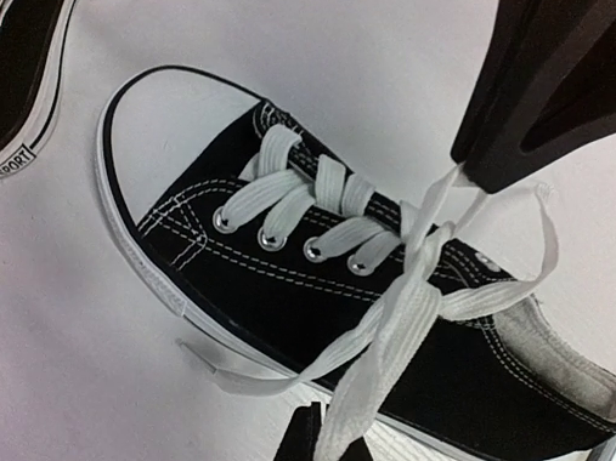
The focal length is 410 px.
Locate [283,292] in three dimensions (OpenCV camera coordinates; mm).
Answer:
(-9, 22, 146)

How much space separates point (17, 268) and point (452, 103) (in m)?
0.249

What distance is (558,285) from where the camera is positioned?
0.209 meters

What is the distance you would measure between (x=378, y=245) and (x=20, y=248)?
15.7 cm

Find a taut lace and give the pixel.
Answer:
(389, 320)

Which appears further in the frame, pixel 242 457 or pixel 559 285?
pixel 559 285

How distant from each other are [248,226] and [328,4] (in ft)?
0.564

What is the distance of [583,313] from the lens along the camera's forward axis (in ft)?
0.681

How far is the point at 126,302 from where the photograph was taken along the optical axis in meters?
0.163

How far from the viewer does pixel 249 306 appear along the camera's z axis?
14.5 centimetres

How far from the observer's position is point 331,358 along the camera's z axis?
0.451 ft

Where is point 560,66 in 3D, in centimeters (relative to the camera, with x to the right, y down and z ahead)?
(5.6, -3.6, 7.4)

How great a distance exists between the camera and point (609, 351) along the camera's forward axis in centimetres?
20.4

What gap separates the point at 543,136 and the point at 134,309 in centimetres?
16.3

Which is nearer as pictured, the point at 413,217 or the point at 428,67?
the point at 413,217

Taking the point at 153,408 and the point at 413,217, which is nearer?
the point at 413,217

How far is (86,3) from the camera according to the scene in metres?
0.202

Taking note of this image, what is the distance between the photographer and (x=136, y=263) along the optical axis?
0.154 m
